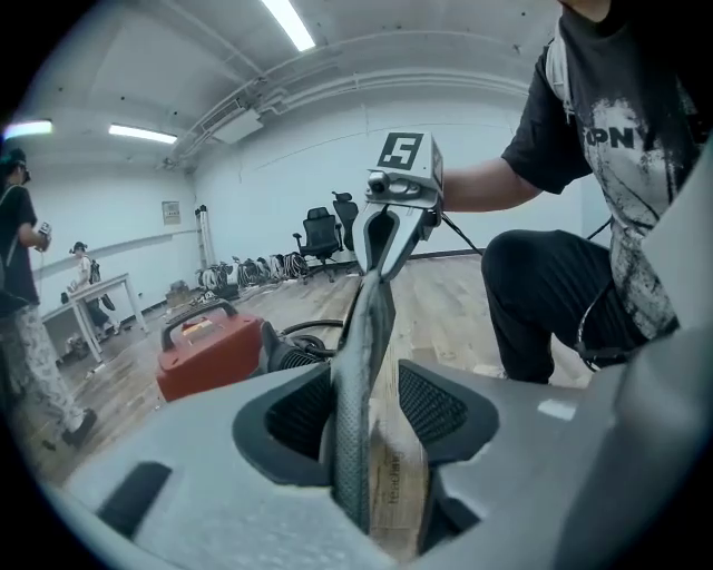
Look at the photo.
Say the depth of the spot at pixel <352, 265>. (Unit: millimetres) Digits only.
2647
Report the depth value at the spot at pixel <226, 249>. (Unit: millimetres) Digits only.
3134
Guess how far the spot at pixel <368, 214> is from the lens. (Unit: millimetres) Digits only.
222
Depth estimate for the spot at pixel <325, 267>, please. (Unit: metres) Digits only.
2.270
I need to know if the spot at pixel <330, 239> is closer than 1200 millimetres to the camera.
no
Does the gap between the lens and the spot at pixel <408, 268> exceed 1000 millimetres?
yes
